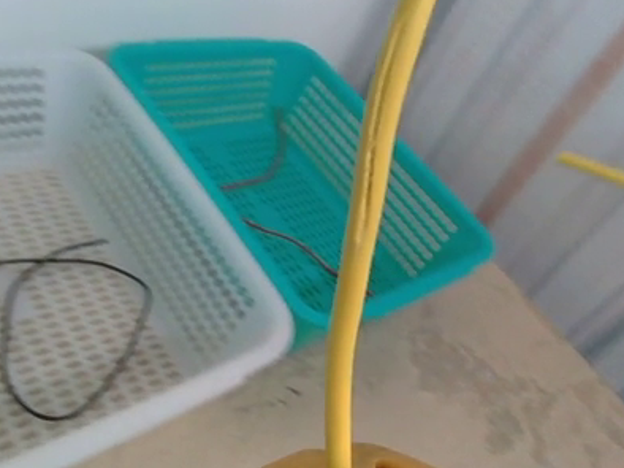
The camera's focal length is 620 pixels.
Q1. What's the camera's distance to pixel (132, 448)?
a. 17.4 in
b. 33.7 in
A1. a. 17.4 in

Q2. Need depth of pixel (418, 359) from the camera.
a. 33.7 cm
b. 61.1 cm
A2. b. 61.1 cm

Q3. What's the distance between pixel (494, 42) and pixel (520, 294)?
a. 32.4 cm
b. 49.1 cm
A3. a. 32.4 cm

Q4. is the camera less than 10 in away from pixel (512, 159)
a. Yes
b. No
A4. b. No

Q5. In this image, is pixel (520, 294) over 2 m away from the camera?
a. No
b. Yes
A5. a. No

